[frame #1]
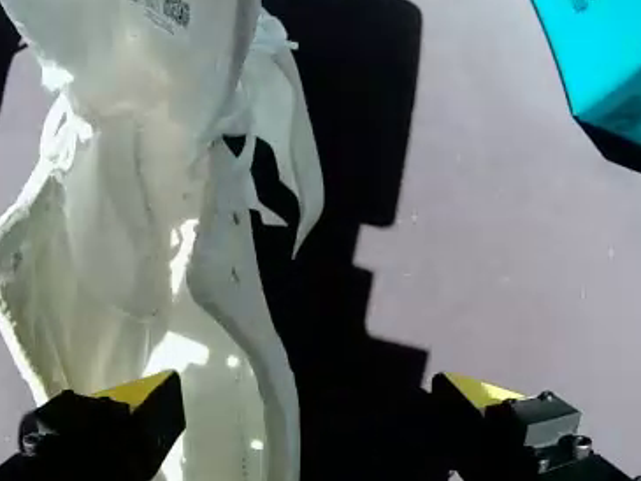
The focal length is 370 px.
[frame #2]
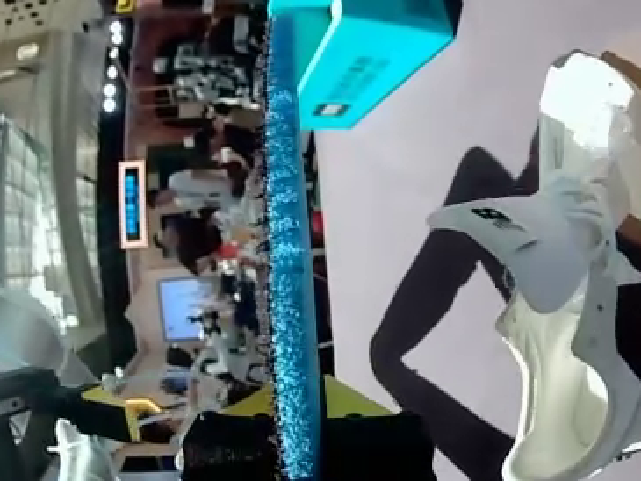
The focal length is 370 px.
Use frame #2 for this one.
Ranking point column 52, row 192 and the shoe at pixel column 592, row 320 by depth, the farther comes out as point column 52, row 192.
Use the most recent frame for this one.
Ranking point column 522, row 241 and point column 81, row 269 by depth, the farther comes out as point column 81, row 269.
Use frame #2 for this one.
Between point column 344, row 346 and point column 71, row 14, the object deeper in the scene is point column 71, row 14.
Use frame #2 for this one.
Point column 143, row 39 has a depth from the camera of 459.4 centimeters.
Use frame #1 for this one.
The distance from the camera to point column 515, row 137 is 22.2 centimeters.
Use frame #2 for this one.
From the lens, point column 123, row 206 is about 551.5 centimeters away.
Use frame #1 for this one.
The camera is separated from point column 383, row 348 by 18.2 centimeters.
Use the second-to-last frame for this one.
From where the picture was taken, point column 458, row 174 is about 20.9 centimeters away.
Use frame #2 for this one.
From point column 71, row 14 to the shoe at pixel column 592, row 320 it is 691.3 centimeters.
